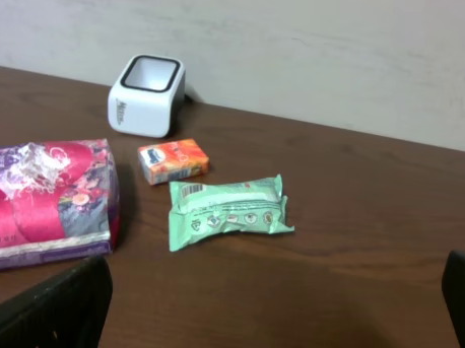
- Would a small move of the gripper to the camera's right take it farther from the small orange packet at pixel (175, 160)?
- Yes
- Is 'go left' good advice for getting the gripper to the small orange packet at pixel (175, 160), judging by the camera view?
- Yes
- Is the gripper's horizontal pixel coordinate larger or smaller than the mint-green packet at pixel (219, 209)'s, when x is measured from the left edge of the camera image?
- Larger
